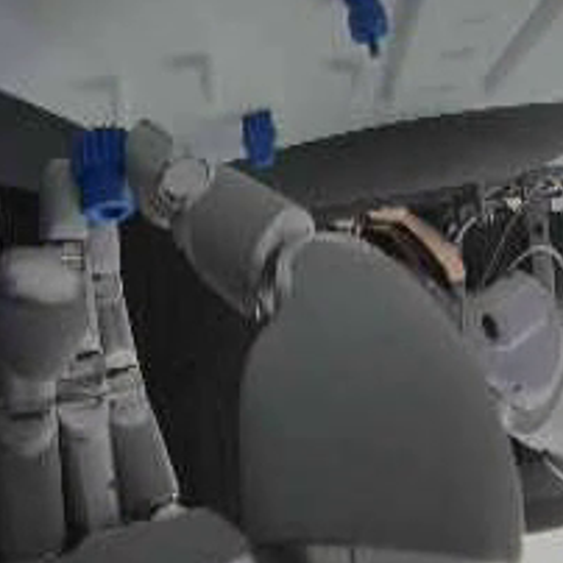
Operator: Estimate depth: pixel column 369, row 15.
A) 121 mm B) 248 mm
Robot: A) 121 mm
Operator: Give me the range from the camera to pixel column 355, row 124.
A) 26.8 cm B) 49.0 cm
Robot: A) 26.8 cm
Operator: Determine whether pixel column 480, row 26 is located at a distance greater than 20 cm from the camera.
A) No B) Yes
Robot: A) No
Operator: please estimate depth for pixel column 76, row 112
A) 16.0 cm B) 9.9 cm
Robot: A) 16.0 cm
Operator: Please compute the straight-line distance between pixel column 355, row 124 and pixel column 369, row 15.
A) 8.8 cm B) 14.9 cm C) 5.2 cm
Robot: B) 14.9 cm
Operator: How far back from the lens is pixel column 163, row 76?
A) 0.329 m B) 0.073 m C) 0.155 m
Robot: C) 0.155 m
